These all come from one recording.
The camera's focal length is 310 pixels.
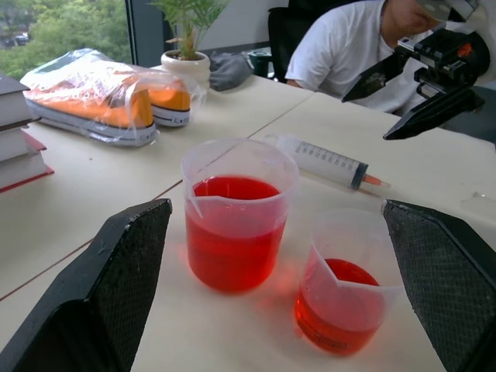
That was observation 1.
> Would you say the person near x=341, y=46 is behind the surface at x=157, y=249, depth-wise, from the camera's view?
Yes
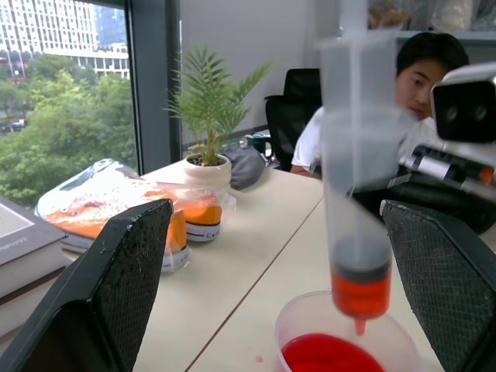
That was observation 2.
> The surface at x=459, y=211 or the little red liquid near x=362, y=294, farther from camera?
The little red liquid near x=362, y=294
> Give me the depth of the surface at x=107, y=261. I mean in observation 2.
Roughly 6.4 cm
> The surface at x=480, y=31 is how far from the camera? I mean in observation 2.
Roughly 112.7 cm
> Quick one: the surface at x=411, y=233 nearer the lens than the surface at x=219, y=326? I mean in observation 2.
Yes
